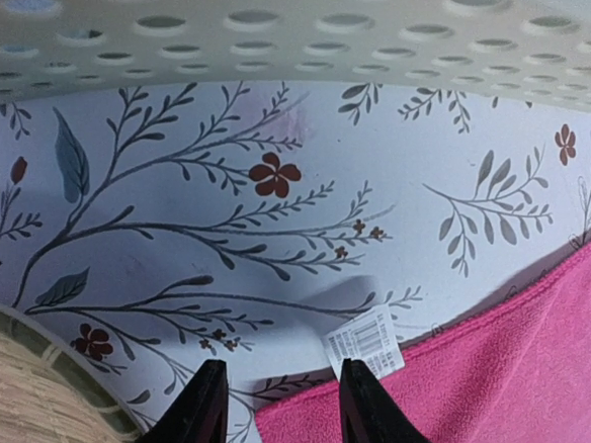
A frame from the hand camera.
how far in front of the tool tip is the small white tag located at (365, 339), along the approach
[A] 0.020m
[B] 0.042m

A

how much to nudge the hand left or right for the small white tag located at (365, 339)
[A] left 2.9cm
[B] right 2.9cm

B

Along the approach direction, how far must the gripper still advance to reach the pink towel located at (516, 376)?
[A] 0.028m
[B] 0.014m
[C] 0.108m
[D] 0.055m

B

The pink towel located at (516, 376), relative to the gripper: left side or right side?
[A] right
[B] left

A

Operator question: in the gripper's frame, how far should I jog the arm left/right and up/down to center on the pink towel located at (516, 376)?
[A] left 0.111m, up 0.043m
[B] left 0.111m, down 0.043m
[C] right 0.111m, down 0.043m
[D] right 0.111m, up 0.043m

C

